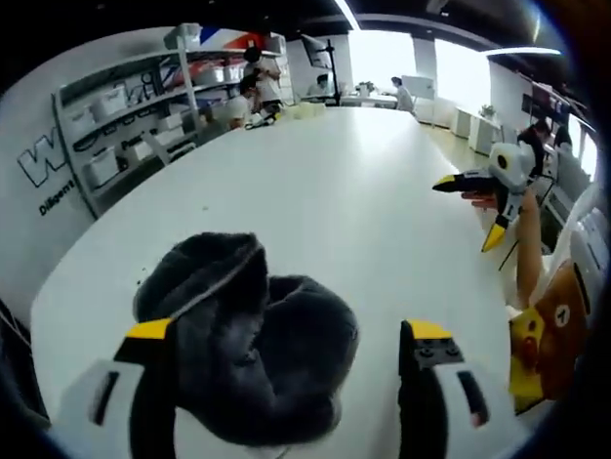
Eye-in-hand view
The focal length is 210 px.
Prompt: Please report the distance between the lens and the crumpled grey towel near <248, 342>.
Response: Depth: 150mm.

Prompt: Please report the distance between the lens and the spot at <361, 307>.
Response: Depth: 233mm.

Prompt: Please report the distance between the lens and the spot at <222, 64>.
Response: Depth: 2599mm.

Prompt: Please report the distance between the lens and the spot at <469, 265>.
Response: Depth: 248mm.

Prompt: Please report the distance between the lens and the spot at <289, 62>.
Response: Depth: 3961mm.

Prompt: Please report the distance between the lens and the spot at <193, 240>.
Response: Depth: 189mm.

